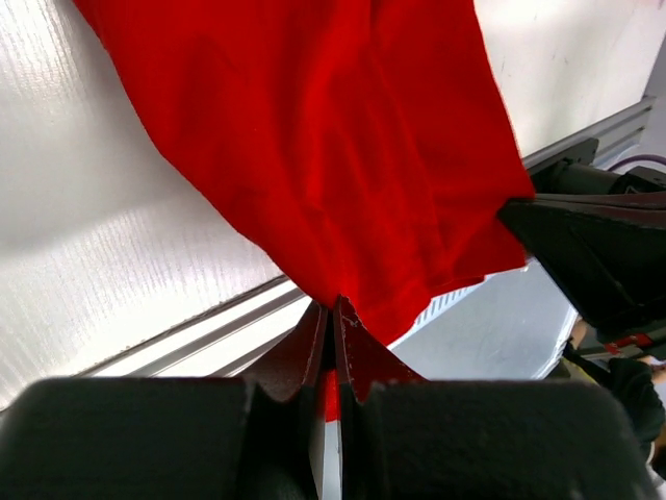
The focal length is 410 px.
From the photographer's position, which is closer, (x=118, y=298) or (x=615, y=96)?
(x=118, y=298)

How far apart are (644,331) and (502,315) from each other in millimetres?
351

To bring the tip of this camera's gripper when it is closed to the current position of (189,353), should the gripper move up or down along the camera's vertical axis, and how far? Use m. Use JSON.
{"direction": "down", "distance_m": 0.036}

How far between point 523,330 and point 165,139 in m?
0.618

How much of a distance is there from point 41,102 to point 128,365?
12.4 centimetres

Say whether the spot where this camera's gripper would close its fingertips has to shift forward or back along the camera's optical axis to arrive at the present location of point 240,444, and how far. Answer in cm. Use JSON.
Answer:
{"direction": "back", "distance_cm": 11.4}

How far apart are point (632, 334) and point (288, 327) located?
0.189 meters

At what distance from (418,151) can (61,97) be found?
0.160 m

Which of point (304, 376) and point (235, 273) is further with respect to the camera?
point (235, 273)

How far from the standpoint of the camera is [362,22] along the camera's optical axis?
189 mm

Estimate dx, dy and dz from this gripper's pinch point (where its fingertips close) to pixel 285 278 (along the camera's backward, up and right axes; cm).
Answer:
(-9.7, 0.4, -2.8)

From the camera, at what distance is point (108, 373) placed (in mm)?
196

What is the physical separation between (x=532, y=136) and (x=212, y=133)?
1.098 ft

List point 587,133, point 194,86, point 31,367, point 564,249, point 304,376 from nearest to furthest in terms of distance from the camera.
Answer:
1. point 304,376
2. point 194,86
3. point 31,367
4. point 564,249
5. point 587,133

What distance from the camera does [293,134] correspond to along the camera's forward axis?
181mm

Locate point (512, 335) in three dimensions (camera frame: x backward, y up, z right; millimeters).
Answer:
(-600, -117, 261)

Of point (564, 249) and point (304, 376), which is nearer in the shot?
point (304, 376)

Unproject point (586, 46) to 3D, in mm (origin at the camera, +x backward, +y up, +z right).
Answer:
(-378, 197, 235)

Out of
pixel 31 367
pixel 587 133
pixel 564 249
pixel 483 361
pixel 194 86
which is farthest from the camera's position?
pixel 483 361

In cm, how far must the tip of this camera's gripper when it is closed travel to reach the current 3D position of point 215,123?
8.1

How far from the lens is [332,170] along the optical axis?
0.661 ft

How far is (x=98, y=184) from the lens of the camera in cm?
15.9

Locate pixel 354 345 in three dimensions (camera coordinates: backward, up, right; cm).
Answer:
(-9.5, -2.1, 0.4)

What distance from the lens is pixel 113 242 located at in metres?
0.172

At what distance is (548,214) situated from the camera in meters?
0.210

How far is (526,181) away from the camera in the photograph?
0.713ft

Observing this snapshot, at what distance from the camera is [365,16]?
0.190 meters
